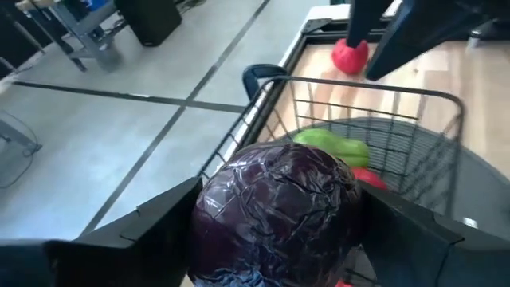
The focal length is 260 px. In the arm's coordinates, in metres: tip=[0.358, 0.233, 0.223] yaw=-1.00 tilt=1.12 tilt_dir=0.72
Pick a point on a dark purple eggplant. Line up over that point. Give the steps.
Dark purple eggplant: at (274, 211)
Spot straight below the gripper: (280, 190)
Error right in the picture ~ 0.003 m
Error up in the picture ~ -0.025 m
Picture right, in the arm's axes = (cos(yaw), sin(yaw)) = (cos(-1.00), sin(-1.00)) = (0.540, -0.841)
Picture up, in the arm's axes = (-sin(yaw), cos(yaw)) = (0.841, 0.540)
Move = error right * picture right + error up * picture up = 0.003 * (0.540, -0.841) + (-0.025) * (0.841, 0.540) = (-0.019, -0.016) m
Goal = tip + move = (0.358, 0.233) + (-0.019, -0.016) = (0.339, 0.217) m
Length of the move = sqrt((-0.019)**2 + (-0.016)**2) = 0.025 m
Already lined up (within 0.02 m)? 0.025 >= 0.02, so no
